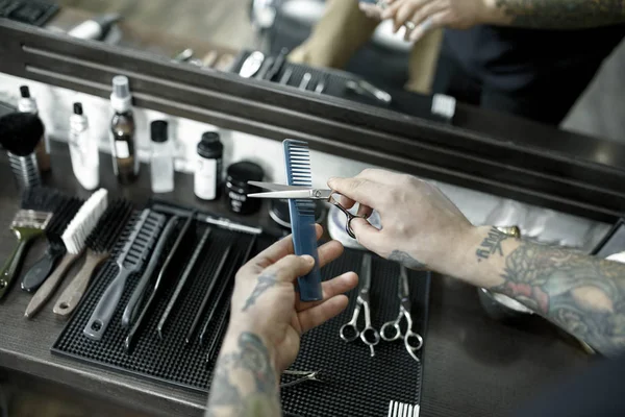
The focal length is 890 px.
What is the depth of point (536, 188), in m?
1.102
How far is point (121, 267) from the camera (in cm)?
102.5
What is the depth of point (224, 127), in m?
1.121
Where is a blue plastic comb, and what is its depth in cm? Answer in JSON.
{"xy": [303, 216], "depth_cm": 95.0}
